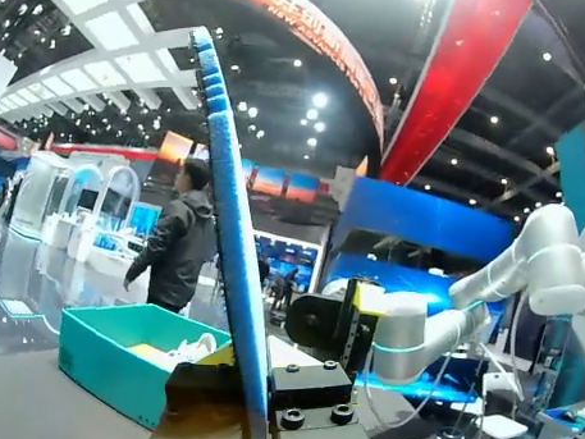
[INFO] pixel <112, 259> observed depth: 4.36 m
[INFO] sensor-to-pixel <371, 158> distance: 5.80 m
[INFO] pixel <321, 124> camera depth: 5.87 m
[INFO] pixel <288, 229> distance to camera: 6.76 m
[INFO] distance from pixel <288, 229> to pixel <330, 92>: 3.44 m
